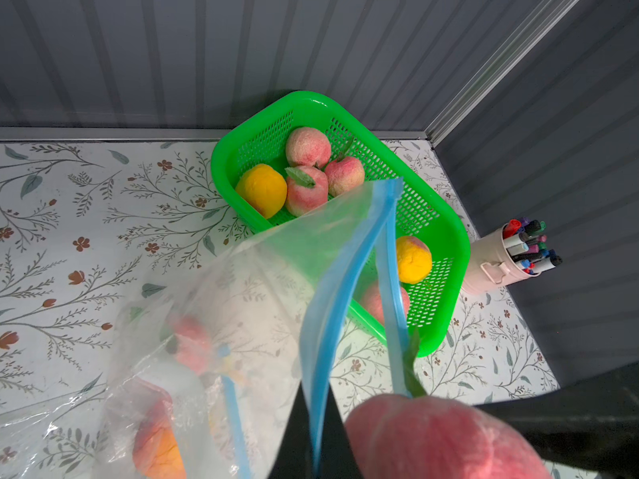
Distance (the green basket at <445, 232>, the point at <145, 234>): 45.7 centimeters
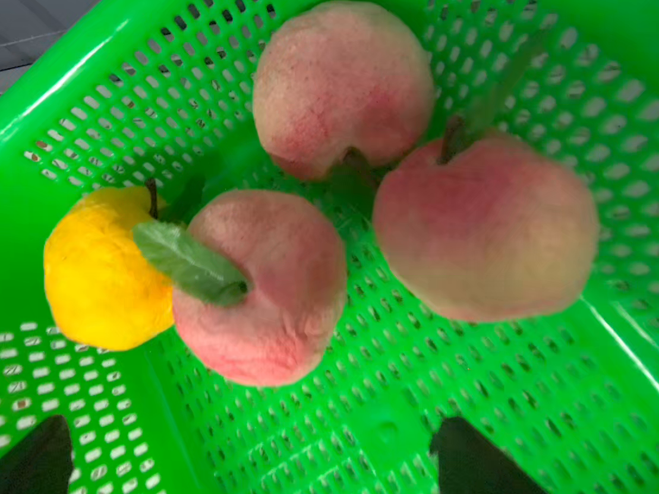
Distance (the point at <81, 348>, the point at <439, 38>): 20.4 centimeters
